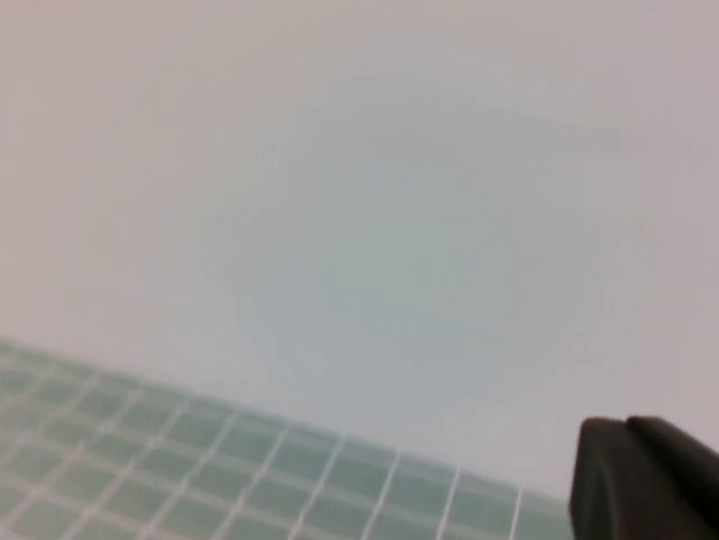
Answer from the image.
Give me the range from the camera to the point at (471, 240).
459 mm
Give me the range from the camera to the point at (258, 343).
571 mm
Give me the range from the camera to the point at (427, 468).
521 mm
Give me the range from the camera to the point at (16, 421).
551 mm
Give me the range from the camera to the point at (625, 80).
381 mm
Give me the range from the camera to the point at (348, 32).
420 mm
